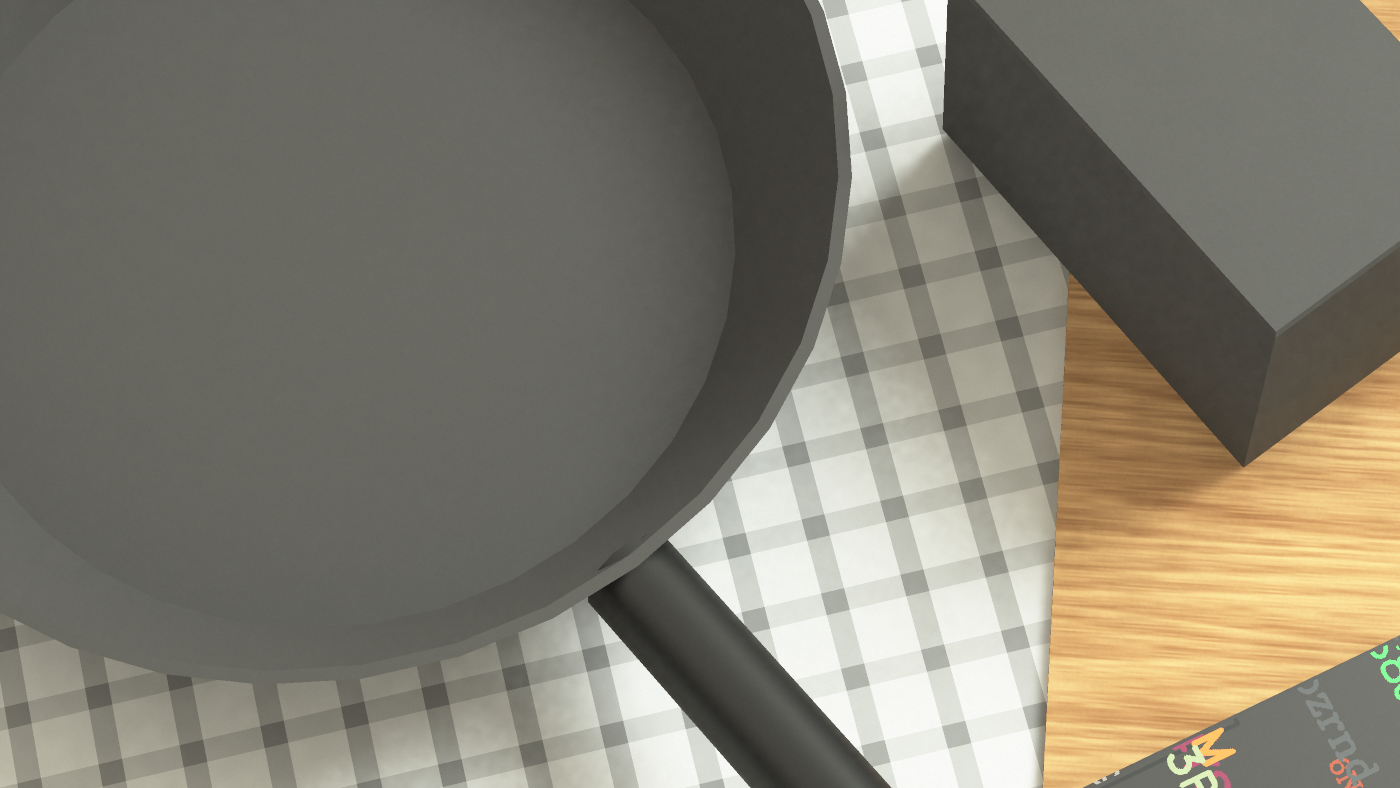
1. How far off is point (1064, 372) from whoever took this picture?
33.1 inches
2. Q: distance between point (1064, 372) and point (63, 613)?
9.0 inches
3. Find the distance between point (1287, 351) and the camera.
30.6 inches
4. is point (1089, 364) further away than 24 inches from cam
Yes
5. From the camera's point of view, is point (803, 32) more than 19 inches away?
Yes
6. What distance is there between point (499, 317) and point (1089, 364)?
5.3 inches
